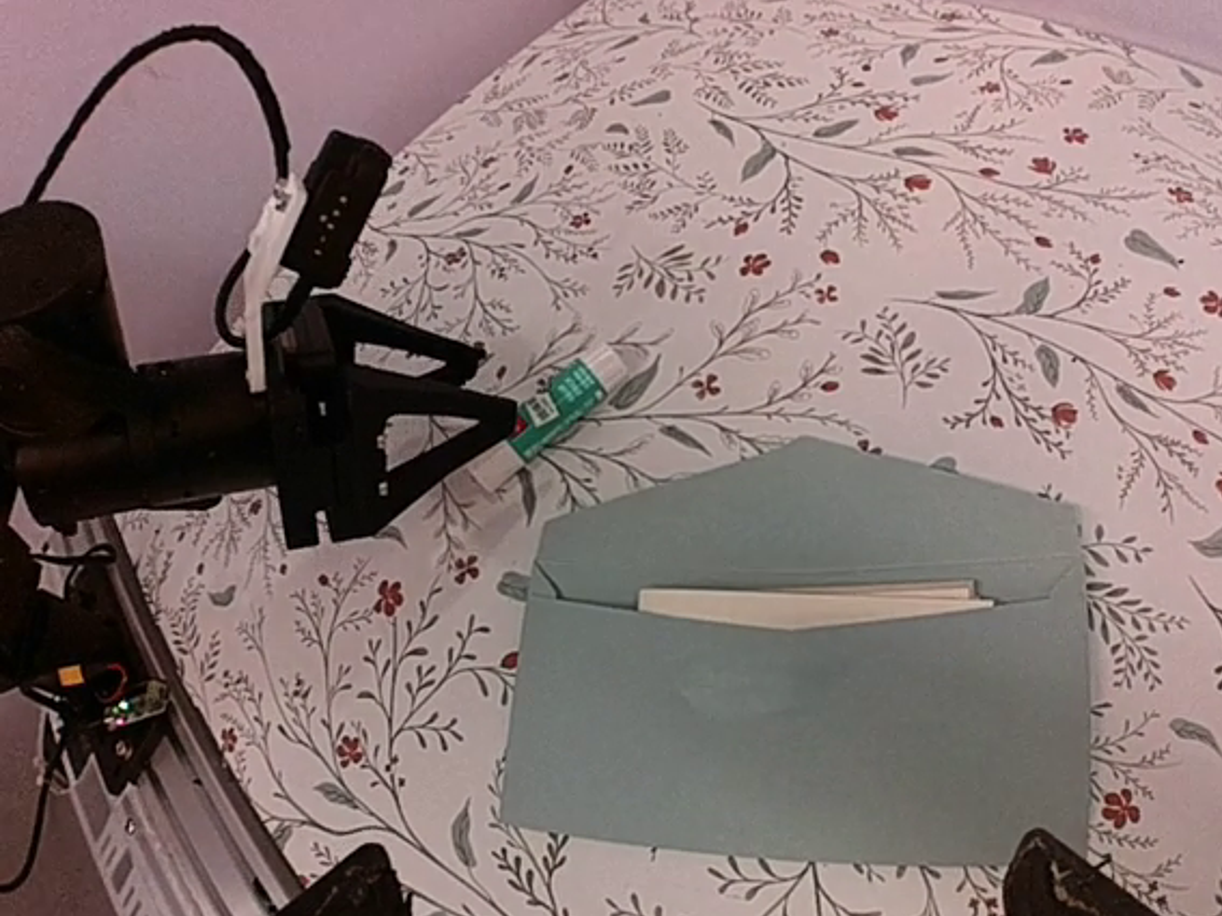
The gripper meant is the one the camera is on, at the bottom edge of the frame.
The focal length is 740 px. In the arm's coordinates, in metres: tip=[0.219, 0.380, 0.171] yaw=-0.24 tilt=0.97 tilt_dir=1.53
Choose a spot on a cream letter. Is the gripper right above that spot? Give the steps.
Cream letter: at (820, 604)
Going straight down, the gripper lands at: (831, 876)
Error right in the image ≈ 0.005 m
Error up in the image ≈ 0.094 m
Image right, in the arm's axes = (cos(yaw), sin(yaw)) = (cos(-0.24), sin(-0.24)) = (0.971, -0.238)
Image up, in the arm's axes = (-sin(yaw), cos(yaw)) = (0.238, 0.971)
Move = error right · image right + error up · image up = 0.005 · (0.971, -0.238) + 0.094 · (0.238, 0.971) = (0.027, 0.090) m
New position = tip + move = (0.219, 0.380) + (0.027, 0.090) = (0.246, 0.470) m
Distance to move = √(0.027² + 0.090²) = 0.094 m
Lined up (within 0.02 m)? 0.094 ≥ 0.02, so no
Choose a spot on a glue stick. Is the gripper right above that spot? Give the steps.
Glue stick: at (567, 393)
Going straight down, the gripper lands at: (831, 876)
Error right in the image ≈ -0.102 m
Error up in the image ≈ 0.214 m
Image right, in the arm's axes = (cos(yaw), sin(yaw)) = (cos(-0.24), sin(-0.24)) = (0.971, -0.238)
Image up, in the arm's axes = (-sin(yaw), cos(yaw)) = (0.238, 0.971)
Move = error right · image right + error up · image up = -0.102 · (0.971, -0.238) + 0.214 · (0.238, 0.971) = (-0.048, 0.232) m
New position = tip + move = (0.219, 0.380) + (-0.048, 0.232) = (0.171, 0.612) m
Distance to move = √((-0.048)² + 0.232²) = 0.237 m
Lined up (within 0.02 m)? 0.237 ≥ 0.02, so no
